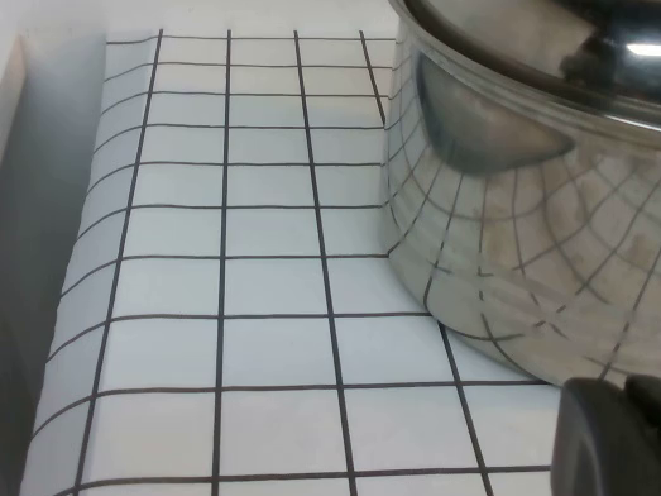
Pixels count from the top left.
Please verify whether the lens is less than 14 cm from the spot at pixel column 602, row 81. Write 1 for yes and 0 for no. 0
